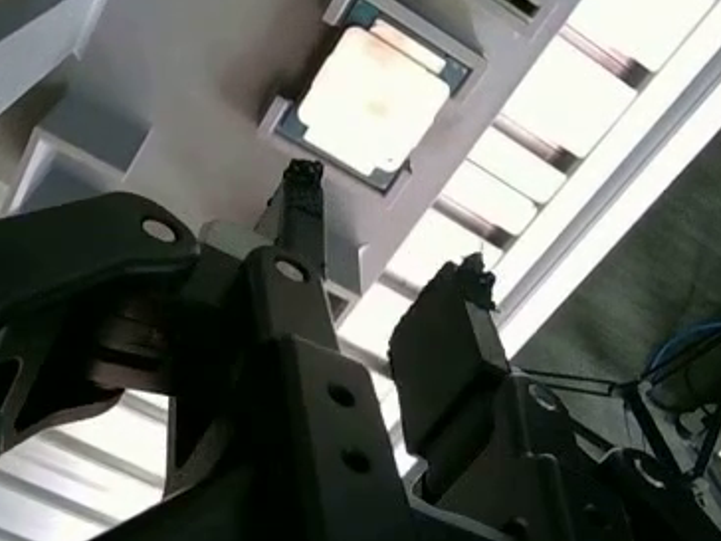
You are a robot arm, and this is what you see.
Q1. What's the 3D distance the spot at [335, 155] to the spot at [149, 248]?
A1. That's roughly 0.190 metres.

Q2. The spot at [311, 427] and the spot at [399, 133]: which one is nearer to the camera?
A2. The spot at [311, 427], I think.

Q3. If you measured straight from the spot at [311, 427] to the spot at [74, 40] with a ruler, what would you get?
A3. Just about 0.229 metres.

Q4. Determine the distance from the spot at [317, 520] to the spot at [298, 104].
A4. Best guess: 0.226 metres.

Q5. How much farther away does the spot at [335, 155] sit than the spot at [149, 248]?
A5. Around 0.185 metres deeper.

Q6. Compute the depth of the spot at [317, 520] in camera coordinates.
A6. Maybe 0.070 metres.

